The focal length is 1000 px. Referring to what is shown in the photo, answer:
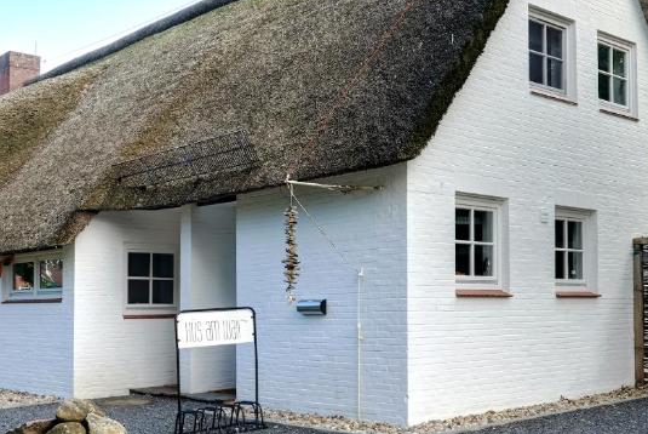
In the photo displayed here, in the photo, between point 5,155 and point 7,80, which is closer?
point 5,155

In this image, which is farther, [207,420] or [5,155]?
[5,155]

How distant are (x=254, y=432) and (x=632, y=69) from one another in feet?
26.6

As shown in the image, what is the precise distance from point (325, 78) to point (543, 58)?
10.3 ft

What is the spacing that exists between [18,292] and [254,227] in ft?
17.6

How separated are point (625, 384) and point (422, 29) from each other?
6.26 meters

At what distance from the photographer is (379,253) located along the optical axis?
36.7 feet

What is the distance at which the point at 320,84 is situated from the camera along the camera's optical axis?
40.6ft

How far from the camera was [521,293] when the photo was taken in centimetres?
1246

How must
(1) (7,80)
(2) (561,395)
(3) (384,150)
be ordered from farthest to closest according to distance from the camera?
(1) (7,80) > (2) (561,395) > (3) (384,150)

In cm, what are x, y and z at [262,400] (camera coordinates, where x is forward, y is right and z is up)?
(1252, -77, -228)

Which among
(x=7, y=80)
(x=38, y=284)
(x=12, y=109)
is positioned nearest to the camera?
(x=38, y=284)

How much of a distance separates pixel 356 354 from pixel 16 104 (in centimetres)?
1012

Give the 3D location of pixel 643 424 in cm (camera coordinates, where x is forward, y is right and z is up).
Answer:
(1110, 351, -227)

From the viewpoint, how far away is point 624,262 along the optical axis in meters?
14.5

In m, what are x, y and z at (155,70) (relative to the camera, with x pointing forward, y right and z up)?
(17.11, -2.92, 2.53)

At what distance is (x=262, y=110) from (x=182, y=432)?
435cm

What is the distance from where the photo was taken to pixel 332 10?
1382 cm

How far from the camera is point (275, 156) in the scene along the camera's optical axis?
1191 centimetres

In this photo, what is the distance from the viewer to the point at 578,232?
45.9 feet

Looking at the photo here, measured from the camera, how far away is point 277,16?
15151 millimetres

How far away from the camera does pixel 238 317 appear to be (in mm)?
11399

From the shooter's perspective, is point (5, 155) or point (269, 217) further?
point (5, 155)
